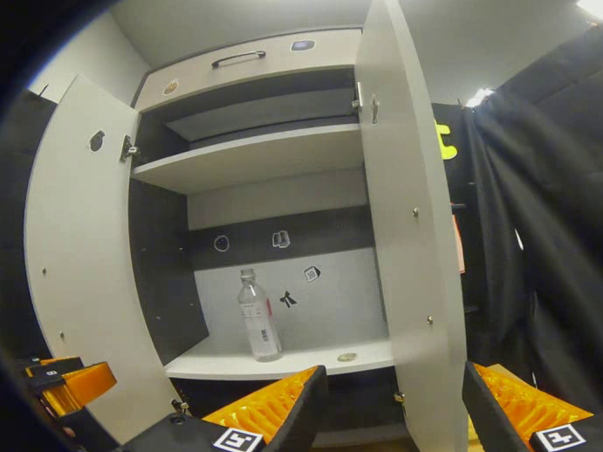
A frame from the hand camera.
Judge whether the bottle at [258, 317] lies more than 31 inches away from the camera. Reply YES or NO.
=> NO.
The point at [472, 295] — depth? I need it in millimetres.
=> I'd estimate 815 millimetres.
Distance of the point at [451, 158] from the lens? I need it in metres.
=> Depth: 1.033 metres.
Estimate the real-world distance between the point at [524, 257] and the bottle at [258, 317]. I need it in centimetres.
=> roughly 96.3 centimetres
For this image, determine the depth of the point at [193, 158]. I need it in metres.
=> Roughly 0.470 metres.
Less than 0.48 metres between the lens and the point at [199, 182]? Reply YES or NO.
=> NO.
